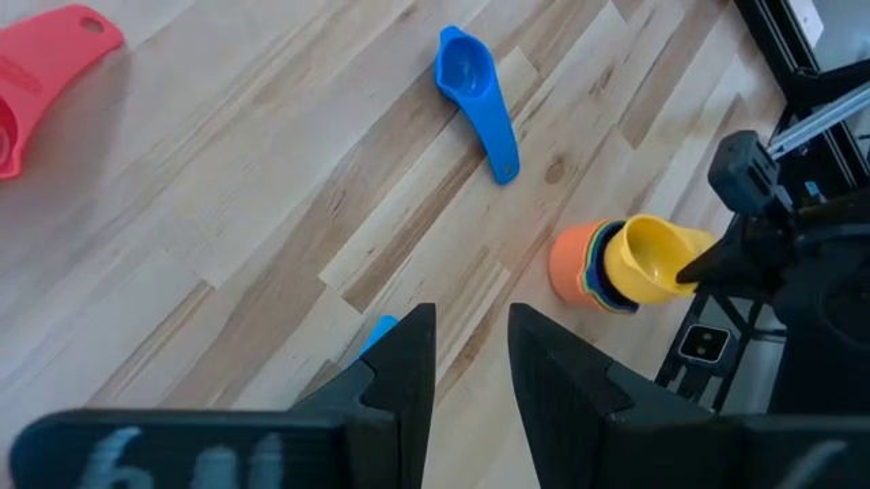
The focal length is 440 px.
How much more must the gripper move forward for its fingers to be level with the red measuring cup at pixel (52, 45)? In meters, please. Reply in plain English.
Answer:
The forward offset of the red measuring cup at pixel (52, 45) from the gripper's fingertips along the tool axis is 0.162 m.
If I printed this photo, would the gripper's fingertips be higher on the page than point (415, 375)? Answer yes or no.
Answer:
Yes.
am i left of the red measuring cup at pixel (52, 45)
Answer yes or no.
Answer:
No.
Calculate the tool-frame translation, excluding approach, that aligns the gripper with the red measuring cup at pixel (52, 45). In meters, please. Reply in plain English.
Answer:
The sideways and vertical offset from the gripper's axis to the red measuring cup at pixel (52, 45) is 0.220 m left and 0.078 m up.
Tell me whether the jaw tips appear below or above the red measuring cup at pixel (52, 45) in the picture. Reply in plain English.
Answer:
The jaw tips appear below the red measuring cup at pixel (52, 45) in the picture.
